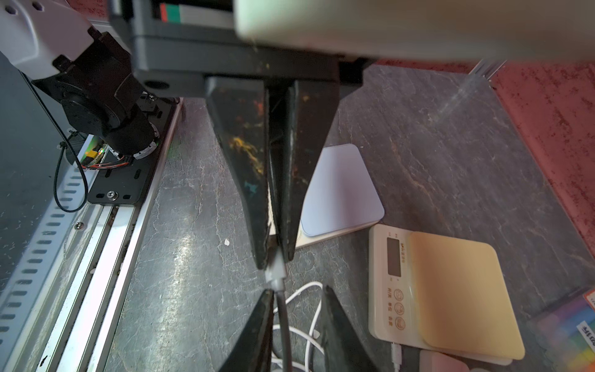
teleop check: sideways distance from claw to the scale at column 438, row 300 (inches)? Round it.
Right by 7 inches.
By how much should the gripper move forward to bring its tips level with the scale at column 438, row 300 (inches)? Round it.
Roughly 4 inches.
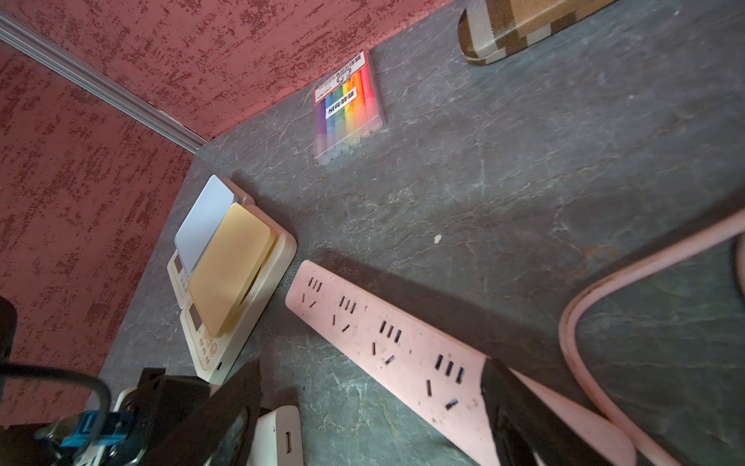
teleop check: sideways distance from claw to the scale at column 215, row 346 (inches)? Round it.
Left by 7 inches.
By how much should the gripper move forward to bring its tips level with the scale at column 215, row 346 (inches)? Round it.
Roughly 6 inches.
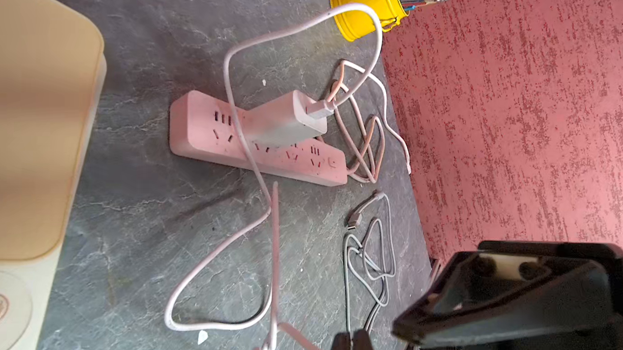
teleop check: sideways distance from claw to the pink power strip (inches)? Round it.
Left by 4 inches.
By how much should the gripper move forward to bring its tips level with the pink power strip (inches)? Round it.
Roughly 6 inches.
